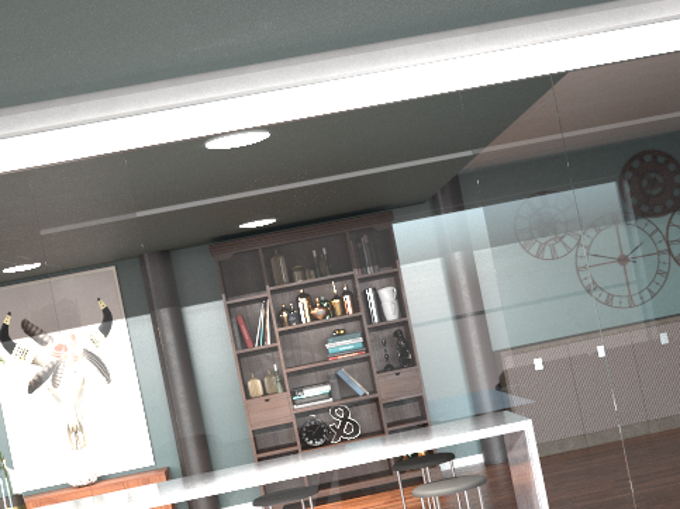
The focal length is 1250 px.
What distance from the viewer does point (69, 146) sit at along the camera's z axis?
361cm

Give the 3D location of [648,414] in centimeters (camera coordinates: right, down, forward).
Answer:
(92, 48, 366)

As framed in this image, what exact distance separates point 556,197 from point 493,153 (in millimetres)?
229

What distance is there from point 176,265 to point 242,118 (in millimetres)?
463

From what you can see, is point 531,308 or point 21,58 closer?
point 21,58

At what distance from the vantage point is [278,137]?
3660mm

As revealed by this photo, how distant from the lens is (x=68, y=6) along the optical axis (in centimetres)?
266

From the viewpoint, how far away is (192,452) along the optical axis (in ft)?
11.8

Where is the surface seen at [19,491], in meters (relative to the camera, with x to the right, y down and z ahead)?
(-1.41, 1.04, 5.53)

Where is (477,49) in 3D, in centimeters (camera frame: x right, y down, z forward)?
(40, -59, 361)

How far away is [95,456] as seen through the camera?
359 centimetres

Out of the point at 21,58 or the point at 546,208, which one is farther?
the point at 546,208

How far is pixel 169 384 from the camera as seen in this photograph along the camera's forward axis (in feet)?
11.9

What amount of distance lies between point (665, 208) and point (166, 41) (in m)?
1.56

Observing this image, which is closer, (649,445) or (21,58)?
(21,58)

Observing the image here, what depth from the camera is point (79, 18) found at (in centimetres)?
277

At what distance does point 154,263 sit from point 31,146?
0.47 meters

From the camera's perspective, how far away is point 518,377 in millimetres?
3649

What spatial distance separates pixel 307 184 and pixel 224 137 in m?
0.28

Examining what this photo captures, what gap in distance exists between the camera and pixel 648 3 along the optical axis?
3.64m

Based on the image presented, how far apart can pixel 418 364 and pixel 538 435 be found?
0.41m
